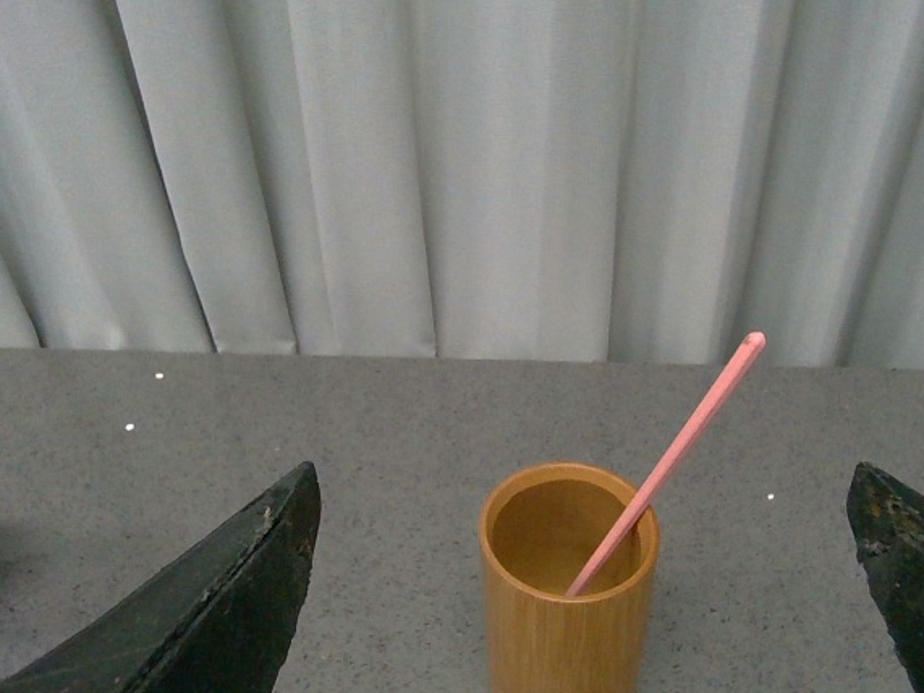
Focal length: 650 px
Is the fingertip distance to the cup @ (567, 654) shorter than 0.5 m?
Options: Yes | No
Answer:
Yes
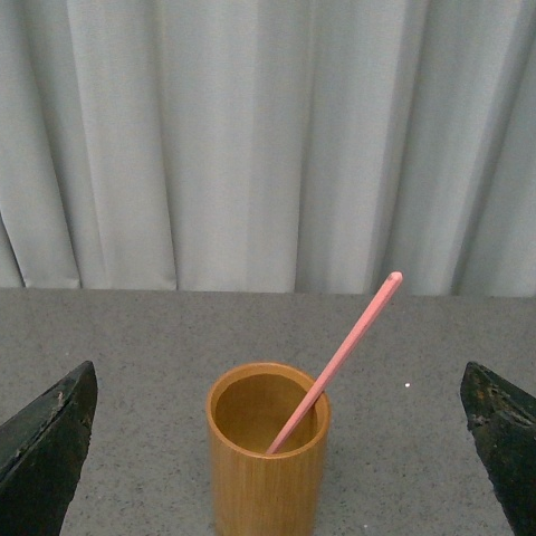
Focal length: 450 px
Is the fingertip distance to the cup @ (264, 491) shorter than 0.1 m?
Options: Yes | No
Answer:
No
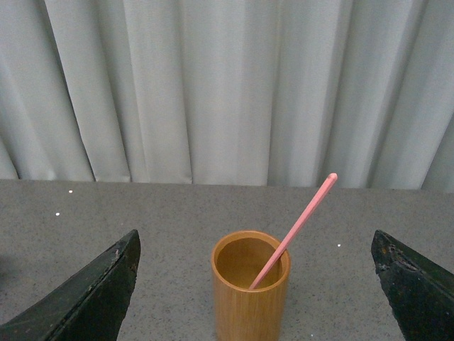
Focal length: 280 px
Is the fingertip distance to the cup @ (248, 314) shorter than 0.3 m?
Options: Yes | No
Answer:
Yes
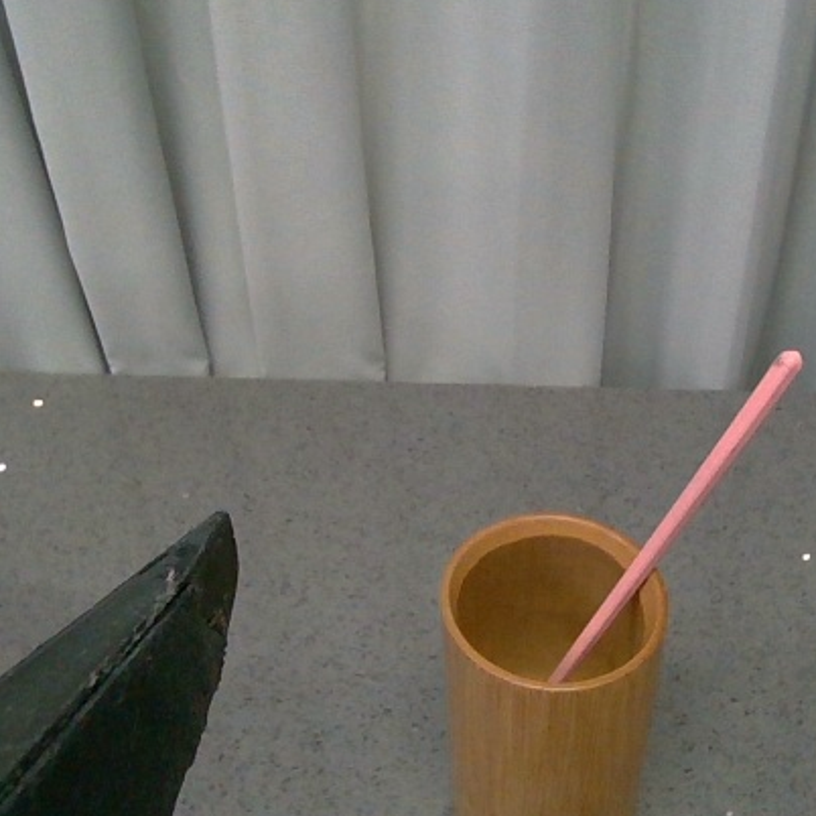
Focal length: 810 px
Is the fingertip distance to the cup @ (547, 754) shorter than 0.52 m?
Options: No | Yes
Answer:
Yes
